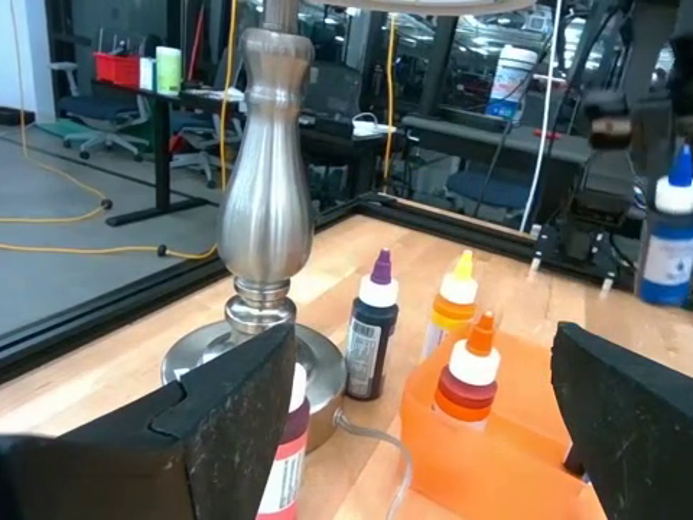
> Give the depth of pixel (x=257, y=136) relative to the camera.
0.276 m
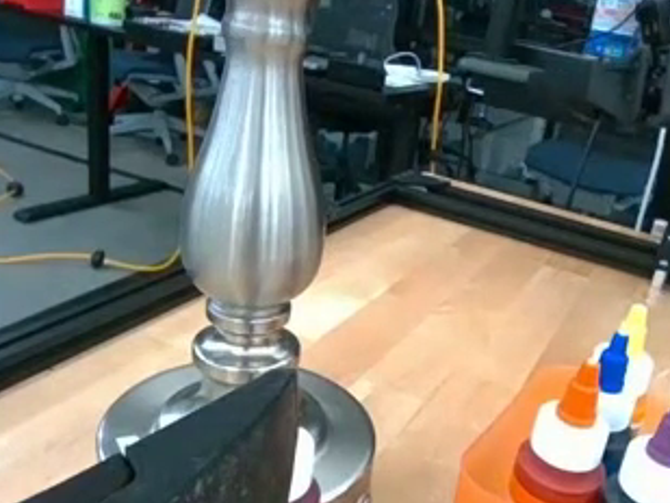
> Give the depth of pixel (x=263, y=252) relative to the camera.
0.292 m
